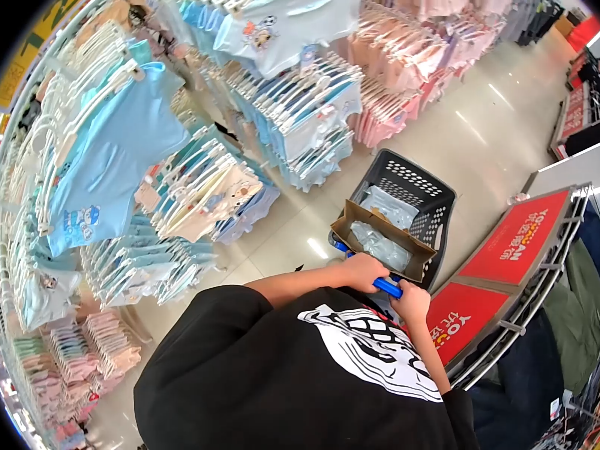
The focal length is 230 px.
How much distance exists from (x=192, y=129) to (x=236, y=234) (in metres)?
0.523

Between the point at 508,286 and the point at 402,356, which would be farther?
the point at 508,286

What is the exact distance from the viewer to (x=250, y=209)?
0.886 metres

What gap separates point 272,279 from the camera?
1.280 feet

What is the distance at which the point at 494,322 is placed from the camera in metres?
0.529

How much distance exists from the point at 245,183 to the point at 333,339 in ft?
1.599

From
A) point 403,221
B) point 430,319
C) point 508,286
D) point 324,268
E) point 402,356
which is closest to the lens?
point 402,356

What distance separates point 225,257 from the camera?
53.77 inches

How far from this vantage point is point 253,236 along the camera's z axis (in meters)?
1.351

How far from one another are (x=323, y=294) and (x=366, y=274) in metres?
0.142

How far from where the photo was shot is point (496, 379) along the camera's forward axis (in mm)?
409

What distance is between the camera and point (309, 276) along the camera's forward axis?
42.1 cm

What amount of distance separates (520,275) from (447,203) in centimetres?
44.2

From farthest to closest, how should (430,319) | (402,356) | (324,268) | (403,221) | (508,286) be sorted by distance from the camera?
(403,221) > (430,319) > (508,286) > (324,268) > (402,356)

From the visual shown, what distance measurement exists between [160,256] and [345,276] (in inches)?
22.59

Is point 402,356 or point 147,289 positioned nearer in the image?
point 402,356

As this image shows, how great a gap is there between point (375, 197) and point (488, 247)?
720 millimetres

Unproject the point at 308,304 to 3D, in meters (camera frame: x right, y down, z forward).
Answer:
(0.011, 0.109, 0.306)

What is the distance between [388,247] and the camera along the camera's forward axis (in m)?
0.930

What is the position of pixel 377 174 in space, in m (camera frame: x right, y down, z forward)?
(0.382, -0.254, 1.096)

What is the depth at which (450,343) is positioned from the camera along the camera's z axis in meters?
0.637

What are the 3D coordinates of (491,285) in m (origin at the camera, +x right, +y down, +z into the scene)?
(0.743, 0.224, 0.650)

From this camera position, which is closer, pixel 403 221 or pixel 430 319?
pixel 430 319
